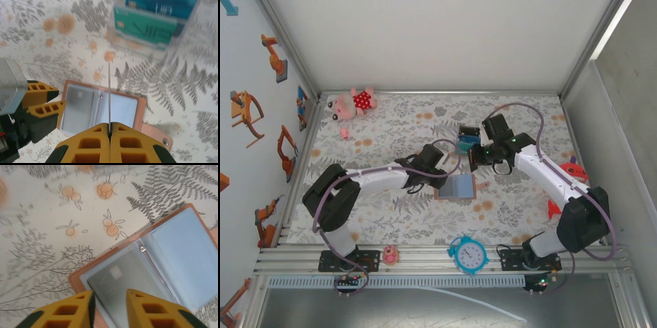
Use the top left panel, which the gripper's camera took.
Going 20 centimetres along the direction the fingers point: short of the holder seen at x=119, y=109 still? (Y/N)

N

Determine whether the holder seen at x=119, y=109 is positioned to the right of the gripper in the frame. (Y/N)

Y

